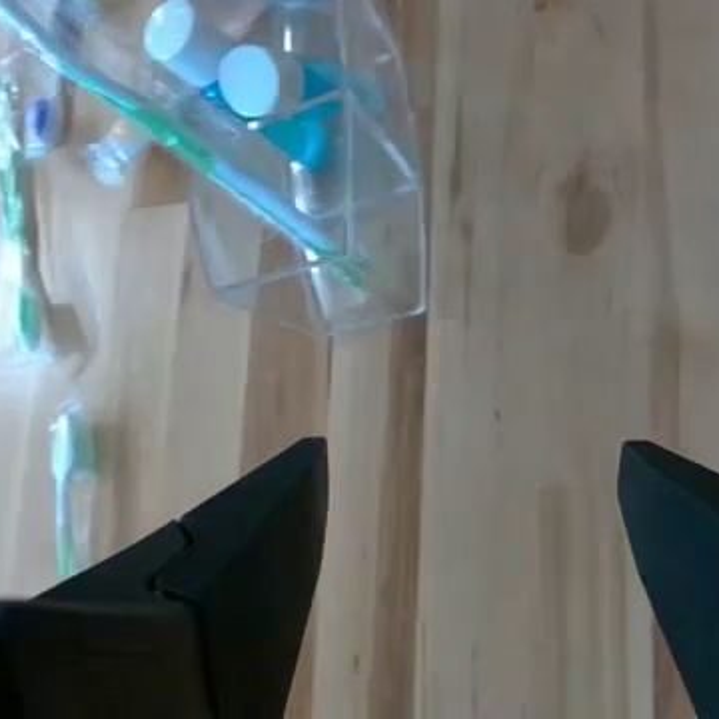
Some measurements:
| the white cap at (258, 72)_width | 2.9 cm |
